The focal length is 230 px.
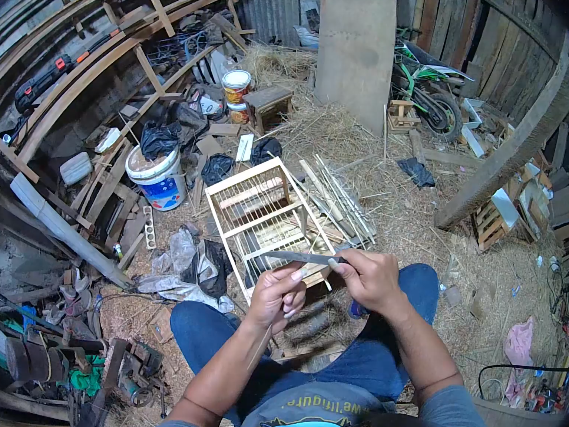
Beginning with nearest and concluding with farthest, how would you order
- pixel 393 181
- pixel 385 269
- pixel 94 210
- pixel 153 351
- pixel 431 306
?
pixel 385 269
pixel 431 306
pixel 153 351
pixel 94 210
pixel 393 181

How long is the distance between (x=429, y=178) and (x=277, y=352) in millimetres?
1220

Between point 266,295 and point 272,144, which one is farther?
point 272,144

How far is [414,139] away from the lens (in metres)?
1.313

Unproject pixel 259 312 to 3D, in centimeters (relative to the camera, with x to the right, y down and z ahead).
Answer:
(-3.6, 14.7, 31.8)

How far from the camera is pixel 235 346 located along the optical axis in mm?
324

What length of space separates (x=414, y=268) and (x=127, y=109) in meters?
1.551

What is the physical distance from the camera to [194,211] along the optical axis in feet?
4.014

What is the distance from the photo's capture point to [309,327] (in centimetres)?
89.7

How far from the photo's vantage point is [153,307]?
910 millimetres

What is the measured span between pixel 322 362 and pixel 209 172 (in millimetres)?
1143

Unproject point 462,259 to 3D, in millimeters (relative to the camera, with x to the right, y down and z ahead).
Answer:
(950, 230, 919)

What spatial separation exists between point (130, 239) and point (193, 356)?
99.0cm

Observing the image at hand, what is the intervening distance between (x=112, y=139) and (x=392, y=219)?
152.0 centimetres

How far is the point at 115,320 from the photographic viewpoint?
0.798 m

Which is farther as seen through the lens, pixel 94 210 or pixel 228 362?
pixel 94 210

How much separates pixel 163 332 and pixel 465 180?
1954mm

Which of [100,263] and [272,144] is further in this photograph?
[272,144]

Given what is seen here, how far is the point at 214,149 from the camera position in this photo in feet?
4.535

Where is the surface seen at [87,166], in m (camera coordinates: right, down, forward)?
(-0.927, -0.234, 0.766)

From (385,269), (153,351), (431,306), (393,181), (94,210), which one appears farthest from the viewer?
(393,181)

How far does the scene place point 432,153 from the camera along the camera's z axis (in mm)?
1280

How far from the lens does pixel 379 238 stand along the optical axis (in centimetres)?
107.1
